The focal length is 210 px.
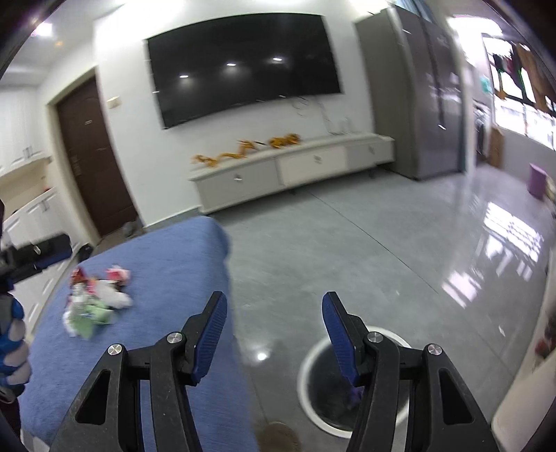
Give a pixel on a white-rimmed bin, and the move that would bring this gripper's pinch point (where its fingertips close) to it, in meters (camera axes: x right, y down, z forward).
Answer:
(316,386), offset (0.095, 0.293, 0.273)

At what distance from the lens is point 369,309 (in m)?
0.737

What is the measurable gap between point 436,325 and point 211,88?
194.8 cm

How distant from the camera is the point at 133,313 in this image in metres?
0.301

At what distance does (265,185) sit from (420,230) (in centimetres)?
112.7

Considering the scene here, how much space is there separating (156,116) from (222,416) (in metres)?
1.845

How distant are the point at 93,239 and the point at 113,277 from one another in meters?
2.458

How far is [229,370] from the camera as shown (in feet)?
0.794

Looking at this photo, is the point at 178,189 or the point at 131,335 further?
the point at 178,189

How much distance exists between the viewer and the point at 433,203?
128.6cm

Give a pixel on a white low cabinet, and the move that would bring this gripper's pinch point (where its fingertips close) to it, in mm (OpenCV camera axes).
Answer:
[292, 167], offset (134, -608, 1430)

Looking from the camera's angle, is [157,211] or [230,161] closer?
[230,161]

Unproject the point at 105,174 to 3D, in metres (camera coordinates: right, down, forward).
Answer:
(-1.939, -0.784, 1.790)

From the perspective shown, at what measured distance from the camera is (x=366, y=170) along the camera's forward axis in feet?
6.567

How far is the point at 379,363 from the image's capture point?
62 millimetres

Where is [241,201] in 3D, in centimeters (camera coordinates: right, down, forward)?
(-25.0, -30.9, 157.4)

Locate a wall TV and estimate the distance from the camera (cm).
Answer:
(243, 59), 119.2 cm

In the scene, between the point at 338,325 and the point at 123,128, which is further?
the point at 123,128

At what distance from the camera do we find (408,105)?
1287 mm

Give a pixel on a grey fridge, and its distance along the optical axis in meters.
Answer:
(427, 90), 1.145 meters

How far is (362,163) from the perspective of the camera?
170.6 centimetres
